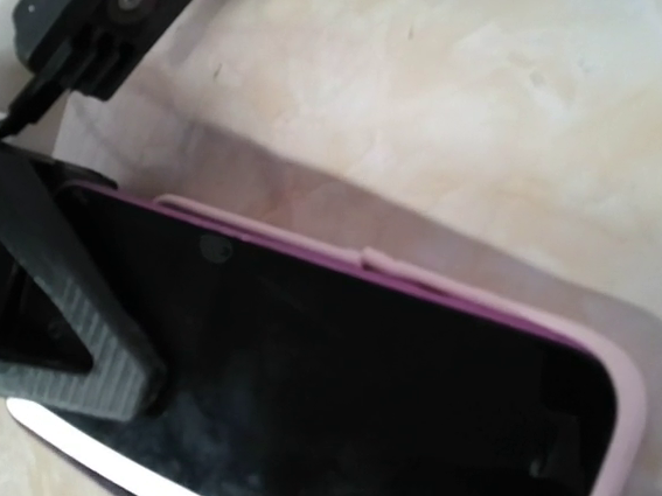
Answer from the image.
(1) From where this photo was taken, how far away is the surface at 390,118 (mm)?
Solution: 141 millimetres.
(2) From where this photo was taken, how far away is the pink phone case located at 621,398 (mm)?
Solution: 93 millimetres.
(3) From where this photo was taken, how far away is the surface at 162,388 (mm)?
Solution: 128 millimetres.
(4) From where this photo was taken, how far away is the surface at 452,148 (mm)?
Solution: 129 millimetres.
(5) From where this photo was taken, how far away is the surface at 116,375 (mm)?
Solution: 125 millimetres.
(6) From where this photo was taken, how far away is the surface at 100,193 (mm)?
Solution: 142 millimetres.
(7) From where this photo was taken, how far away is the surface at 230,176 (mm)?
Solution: 175 millimetres.
